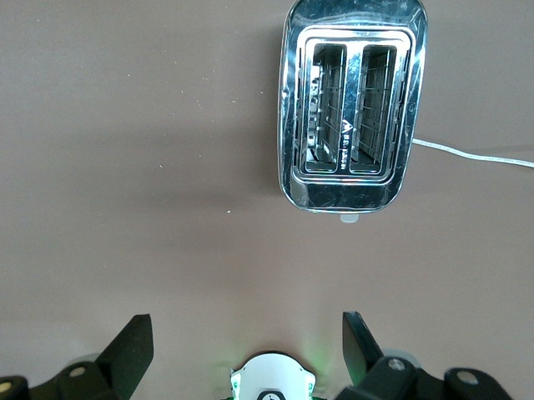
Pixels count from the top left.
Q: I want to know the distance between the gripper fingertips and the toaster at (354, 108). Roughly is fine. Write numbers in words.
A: Twenty-seven centimetres.
